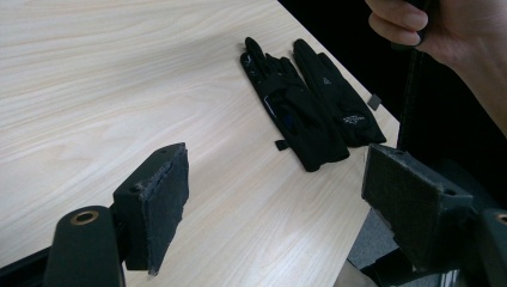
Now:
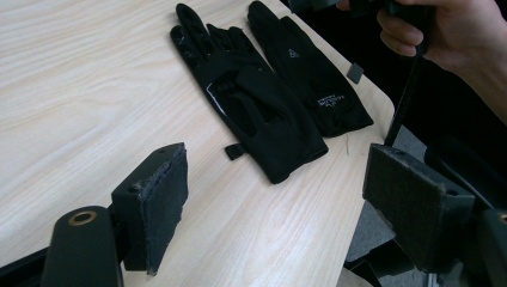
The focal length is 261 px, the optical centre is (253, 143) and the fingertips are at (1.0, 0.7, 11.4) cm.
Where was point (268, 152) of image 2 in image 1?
[306, 148]
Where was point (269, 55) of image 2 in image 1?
[308, 80]
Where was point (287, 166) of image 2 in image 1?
[319, 160]
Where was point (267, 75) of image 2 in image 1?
[306, 95]
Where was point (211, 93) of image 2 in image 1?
[267, 102]
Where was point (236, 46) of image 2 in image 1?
[285, 71]
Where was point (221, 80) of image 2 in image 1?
[274, 94]
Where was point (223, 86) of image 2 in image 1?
[275, 99]
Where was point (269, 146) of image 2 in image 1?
[307, 144]
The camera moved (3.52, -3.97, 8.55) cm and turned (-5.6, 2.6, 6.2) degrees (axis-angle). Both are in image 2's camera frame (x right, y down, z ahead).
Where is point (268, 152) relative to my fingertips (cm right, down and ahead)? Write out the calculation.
Same point in image 1: (306, 148)
Lens distortion: small
Corrected for the turn = (306, 148) rotated by (5.6, -2.6, -6.2) degrees = (293, 117)
Parallax in y = 117 - 152 = -35 px
Pixels from centre = 117 - 143 = -26 px
Depth = (focal length * move down - pixels from centre * move ahead) / parallax = (261 * (-3.97) - (-26) * 8.55) / (-35) = (-1036.17 - (-222.3)) / (-35) = -813.87 / (-35) = 23.3 cm
Right of the camera = (x - centre x) * depth / focal length = (268 - 253) * 23.3 / 261 = 1.3 cm
Down from the camera = (y - centre y) * depth / focal length = (152 - 143) * 23.3 / 261 = 0.8 cm
From the fingertips = (right, down, depth) - fingertips = (1.3, 0.8, 23.3) - (1.0, 0.7, 11.4) = (0.3, 0.1, 11.9) cm
Between the fingers? no
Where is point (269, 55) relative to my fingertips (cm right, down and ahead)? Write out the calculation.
Same point in image 1: (308, 80)
Lens distortion: small
Corrected for the turn = (308, 80) rotated by (5.6, -2.6, -6.2) degrees = (289, 48)
Parallax in x = 289 - 269 = 20 px
Pixels from centre = 289 - 253 = 36 px
Depth = (focal length * move right - pixels from centre * move ahead) / parallax = (261 * 3.52 - 36 * 8.55) / 20 = (918.72 - 307.8) / 20 = 610.92 / 20 = 30.5 cm
Right of the camera = (x - centre x) * depth / focal length = (269 - 253) * 30.5 / 261 = 1.9 cm
Down from the camera = (y - centre y) * depth / focal length = (55 - 143) * 30.5 / 261 = -10.3 cm
From the fingertips = (right, down, depth) - fingertips = (1.9, -10.3, 30.5) - (1.0, 0.7, 11.4) = (0.9, -11.0, 19.1) cm
Between the fingers? no
